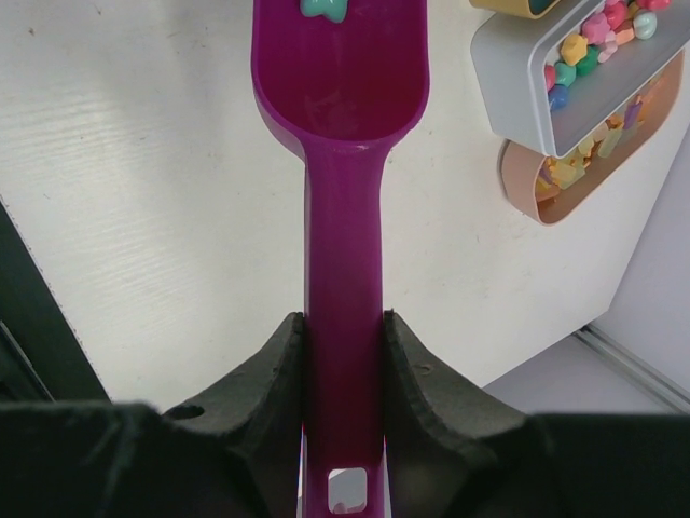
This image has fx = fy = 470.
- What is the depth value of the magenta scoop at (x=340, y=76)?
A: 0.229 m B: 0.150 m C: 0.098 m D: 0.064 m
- B
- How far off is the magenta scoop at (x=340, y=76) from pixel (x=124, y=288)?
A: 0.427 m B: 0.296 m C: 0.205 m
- C
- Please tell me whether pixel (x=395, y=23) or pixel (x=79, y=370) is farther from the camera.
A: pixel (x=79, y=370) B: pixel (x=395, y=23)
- A
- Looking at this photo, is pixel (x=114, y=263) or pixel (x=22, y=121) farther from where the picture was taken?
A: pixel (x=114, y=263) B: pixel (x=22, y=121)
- A
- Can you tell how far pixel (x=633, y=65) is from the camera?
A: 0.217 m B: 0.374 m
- B
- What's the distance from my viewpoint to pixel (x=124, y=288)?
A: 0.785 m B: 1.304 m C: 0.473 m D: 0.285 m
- D
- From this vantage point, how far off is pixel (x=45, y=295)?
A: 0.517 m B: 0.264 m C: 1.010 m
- B
